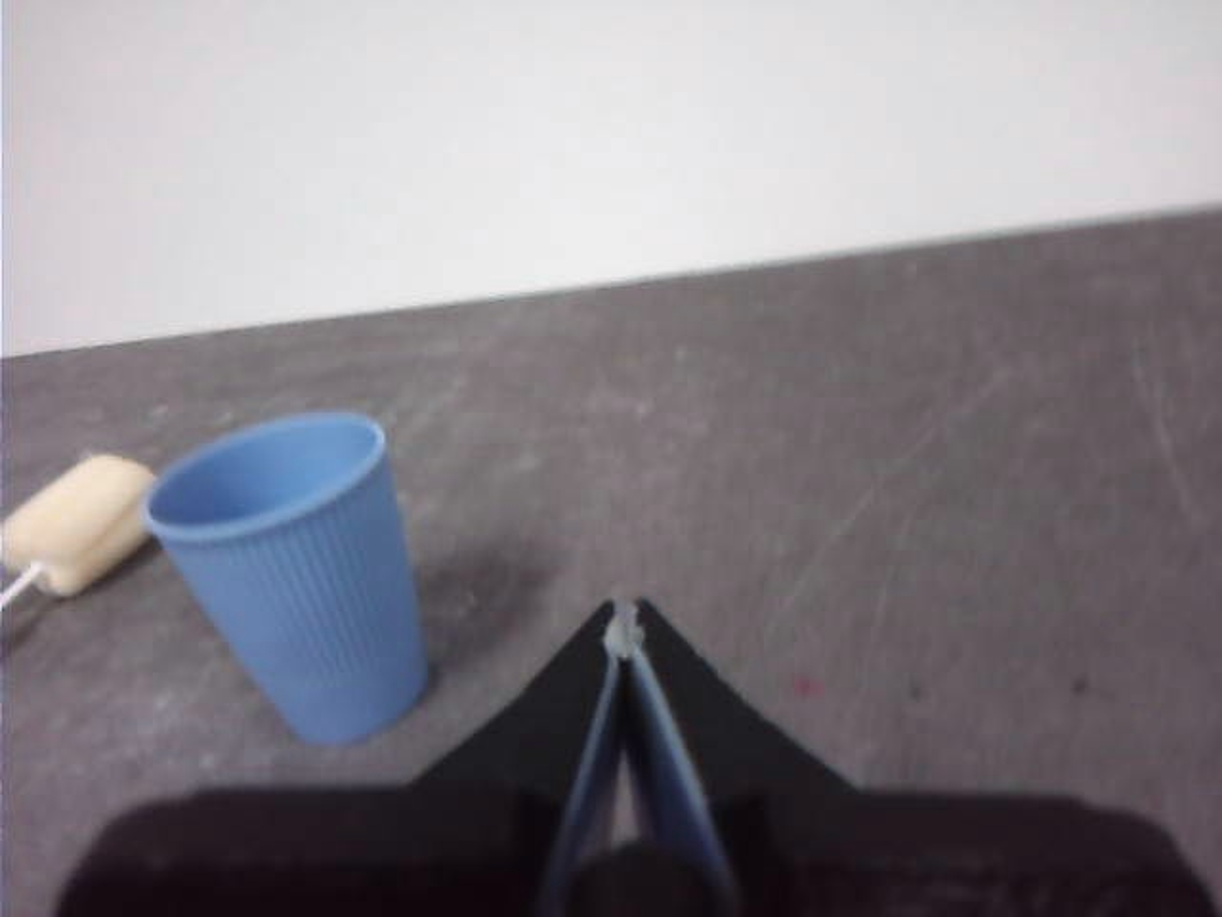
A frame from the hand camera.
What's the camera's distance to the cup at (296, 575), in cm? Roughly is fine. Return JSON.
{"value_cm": 28}
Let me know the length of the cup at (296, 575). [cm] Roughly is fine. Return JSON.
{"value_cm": 12}
